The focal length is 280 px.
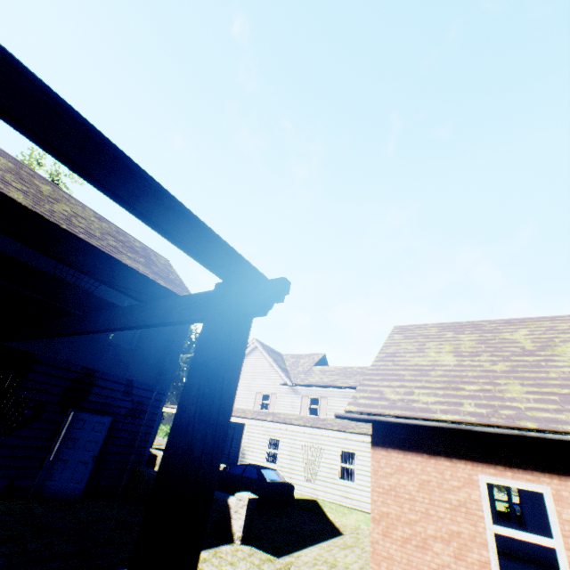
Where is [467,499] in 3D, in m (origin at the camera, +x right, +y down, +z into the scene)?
(3.47, 4.08, 5.43)

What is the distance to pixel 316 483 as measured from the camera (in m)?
16.0

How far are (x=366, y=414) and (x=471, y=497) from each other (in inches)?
92.1

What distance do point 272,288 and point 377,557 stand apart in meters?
7.25

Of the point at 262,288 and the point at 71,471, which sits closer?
the point at 262,288

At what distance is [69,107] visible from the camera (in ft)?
2.89

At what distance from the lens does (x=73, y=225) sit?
1052 centimetres

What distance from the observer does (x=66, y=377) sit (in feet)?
28.8

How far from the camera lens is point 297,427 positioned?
18.1 m

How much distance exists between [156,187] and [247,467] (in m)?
16.6

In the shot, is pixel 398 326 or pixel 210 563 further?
pixel 398 326

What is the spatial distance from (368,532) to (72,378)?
43.1 ft

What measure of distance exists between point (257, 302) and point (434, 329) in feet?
39.3

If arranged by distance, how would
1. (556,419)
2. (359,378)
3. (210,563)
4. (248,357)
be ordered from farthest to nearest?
(248,357) > (359,378) > (210,563) > (556,419)

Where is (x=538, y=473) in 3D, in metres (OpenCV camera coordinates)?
(4.54, 3.38, 5.11)

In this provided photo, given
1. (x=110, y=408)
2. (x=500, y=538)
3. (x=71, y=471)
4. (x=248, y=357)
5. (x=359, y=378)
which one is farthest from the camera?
(x=248, y=357)

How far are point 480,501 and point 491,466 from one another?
664mm

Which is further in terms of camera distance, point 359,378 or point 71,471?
point 359,378

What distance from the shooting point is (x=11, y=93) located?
77 centimetres

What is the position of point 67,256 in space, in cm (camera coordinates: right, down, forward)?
(-116, -15, 151)

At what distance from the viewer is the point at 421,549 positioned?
17.8 feet

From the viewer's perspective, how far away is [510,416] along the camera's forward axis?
18.5 ft

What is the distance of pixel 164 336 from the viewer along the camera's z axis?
1177 centimetres
